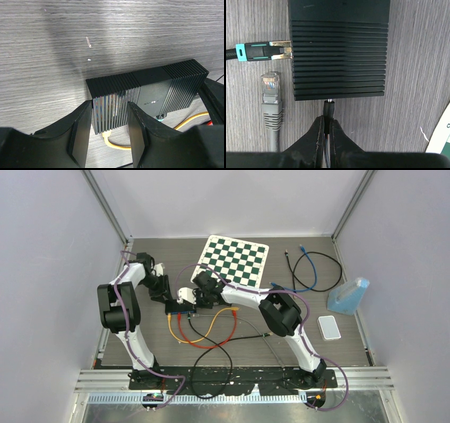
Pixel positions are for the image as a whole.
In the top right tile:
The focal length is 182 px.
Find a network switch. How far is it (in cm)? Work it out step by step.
Position in the image: (338, 50)
Edges: (292, 50), (387, 50)
Apparent span = 387 − 292 = 95 px
True span ≈ 6.3 cm
Depth = focal length × true span ÷ apparent span = 182 × 6.3 ÷ 95 = 12.1 cm
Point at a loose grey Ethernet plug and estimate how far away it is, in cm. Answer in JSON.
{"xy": [271, 94], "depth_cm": 13.6}
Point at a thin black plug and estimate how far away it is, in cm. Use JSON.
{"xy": [328, 109], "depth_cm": 13.2}
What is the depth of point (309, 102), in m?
0.15
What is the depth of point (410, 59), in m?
0.16
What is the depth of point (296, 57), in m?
0.11
